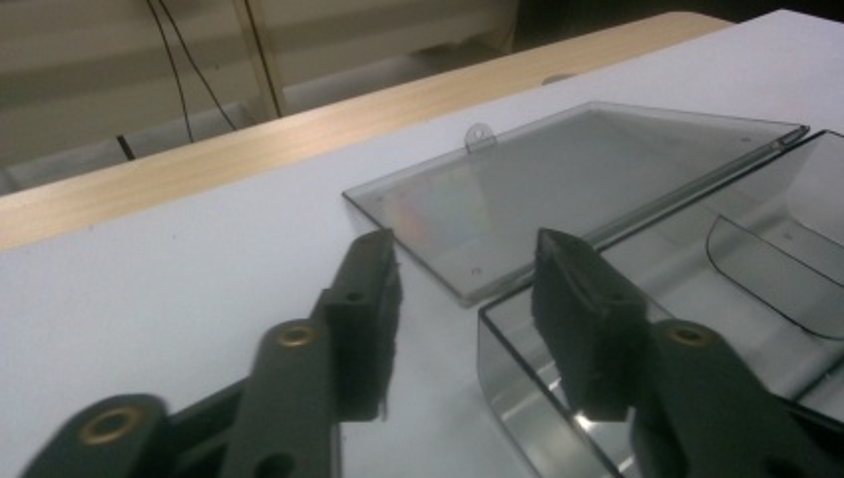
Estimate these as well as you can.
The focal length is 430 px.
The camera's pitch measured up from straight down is 46°.
